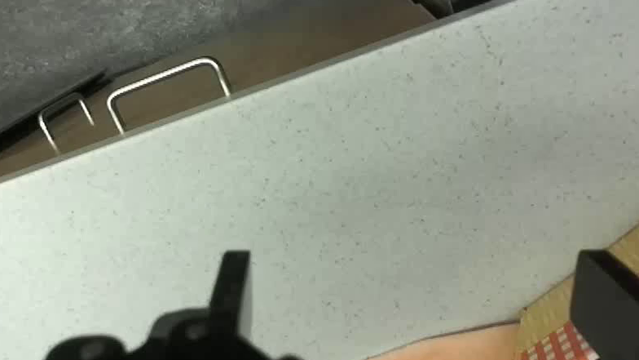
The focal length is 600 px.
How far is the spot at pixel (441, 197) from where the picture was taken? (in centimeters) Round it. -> The estimated depth of the spot at pixel (441, 197) from the camera is 40cm.
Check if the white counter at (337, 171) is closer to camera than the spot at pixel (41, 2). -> Yes
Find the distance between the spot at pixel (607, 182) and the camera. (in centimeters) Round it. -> The spot at pixel (607, 182) has a depth from the camera of 39cm.
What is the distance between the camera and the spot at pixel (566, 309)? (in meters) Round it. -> From the lens, the spot at pixel (566, 309) is about 0.38m away.
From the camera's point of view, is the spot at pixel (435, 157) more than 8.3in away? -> Yes
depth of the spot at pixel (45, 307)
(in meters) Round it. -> Seen from the camera, the spot at pixel (45, 307) lies at a depth of 0.46m.
